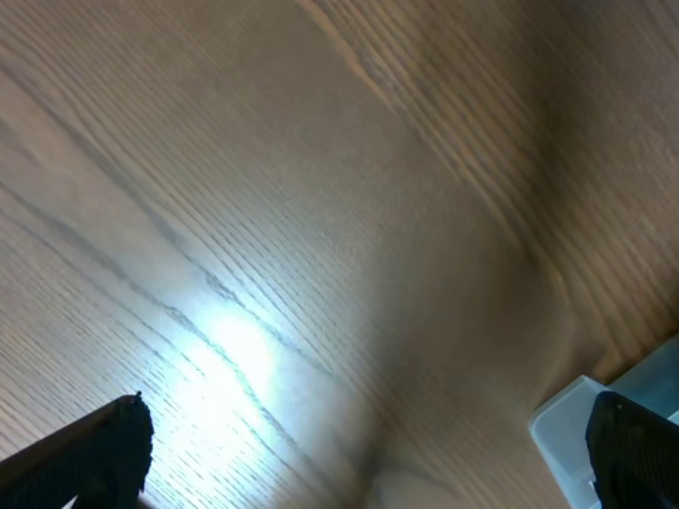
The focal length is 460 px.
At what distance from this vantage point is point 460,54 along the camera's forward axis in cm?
34.6

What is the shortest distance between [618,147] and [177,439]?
17.26 inches

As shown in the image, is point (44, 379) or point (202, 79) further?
point (44, 379)

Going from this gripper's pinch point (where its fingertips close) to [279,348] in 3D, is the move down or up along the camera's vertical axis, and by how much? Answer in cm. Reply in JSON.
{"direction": "down", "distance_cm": 4.4}

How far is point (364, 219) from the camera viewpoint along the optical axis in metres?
0.37

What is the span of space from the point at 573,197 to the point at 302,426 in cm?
29.6

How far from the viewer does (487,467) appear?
402mm

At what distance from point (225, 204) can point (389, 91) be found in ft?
0.51

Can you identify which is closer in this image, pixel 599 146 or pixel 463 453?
pixel 599 146

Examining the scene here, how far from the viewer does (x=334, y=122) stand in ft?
1.16

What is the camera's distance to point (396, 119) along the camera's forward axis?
0.35 meters

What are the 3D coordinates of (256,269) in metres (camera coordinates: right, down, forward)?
(-0.066, 0.012, 0.371)

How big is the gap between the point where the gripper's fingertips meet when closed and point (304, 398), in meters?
0.31

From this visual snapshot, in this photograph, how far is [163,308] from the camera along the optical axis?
1.234 ft

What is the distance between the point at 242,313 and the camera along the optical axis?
0.38 metres

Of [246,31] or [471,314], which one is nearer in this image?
[246,31]

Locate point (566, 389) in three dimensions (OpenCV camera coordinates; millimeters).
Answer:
(199, 118, 391)

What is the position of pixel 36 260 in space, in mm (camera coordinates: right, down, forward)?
(-239, 5, 370)

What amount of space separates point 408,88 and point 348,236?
0.404 feet

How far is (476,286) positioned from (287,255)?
0.512 feet

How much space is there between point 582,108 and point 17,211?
0.45 m

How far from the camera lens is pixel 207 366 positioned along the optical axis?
1.260 ft

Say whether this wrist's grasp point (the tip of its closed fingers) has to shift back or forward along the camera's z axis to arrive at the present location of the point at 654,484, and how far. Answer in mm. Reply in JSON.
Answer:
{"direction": "back", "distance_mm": 21}

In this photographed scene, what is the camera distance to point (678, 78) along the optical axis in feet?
1.15

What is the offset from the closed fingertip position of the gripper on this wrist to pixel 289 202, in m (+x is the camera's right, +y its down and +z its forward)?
(-0.042, -0.074, 0.268)
